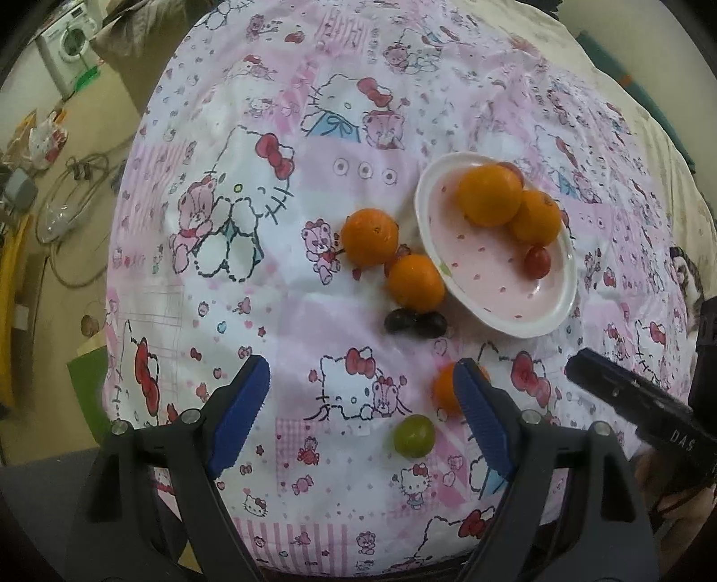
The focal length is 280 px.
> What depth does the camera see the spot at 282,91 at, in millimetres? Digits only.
231
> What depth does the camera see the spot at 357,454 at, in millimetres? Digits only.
168
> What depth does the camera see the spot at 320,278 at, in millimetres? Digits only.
199
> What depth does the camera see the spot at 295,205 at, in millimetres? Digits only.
208
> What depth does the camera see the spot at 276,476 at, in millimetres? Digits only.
147
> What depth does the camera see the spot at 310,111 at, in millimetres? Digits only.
235
